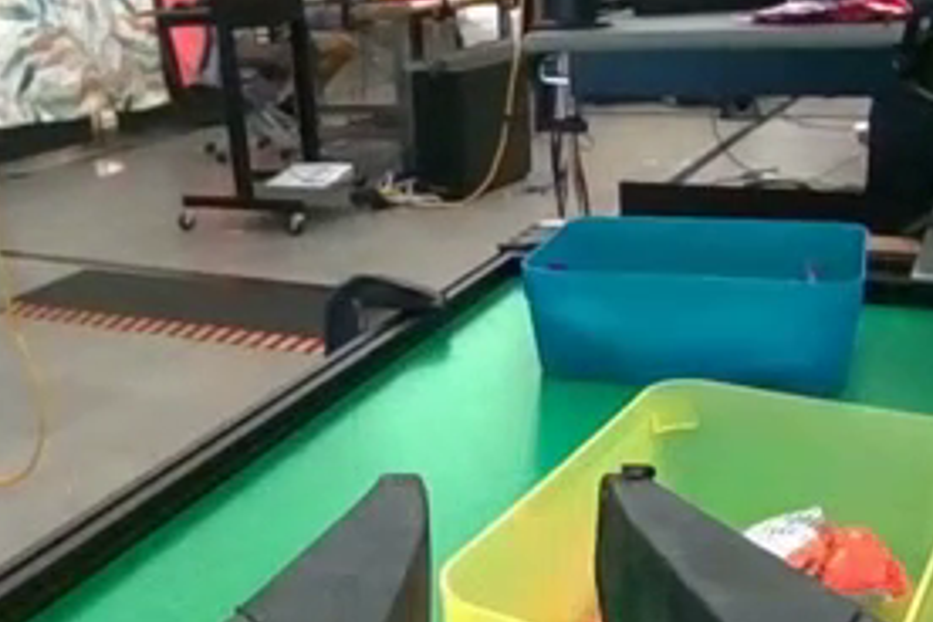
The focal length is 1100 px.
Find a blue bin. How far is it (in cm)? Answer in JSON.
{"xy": [698, 292], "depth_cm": 58.1}
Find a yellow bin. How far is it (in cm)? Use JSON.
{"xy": [789, 461], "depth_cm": 43.0}
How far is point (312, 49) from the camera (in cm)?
476.7
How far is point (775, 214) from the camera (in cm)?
157.1
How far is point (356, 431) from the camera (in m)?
0.59
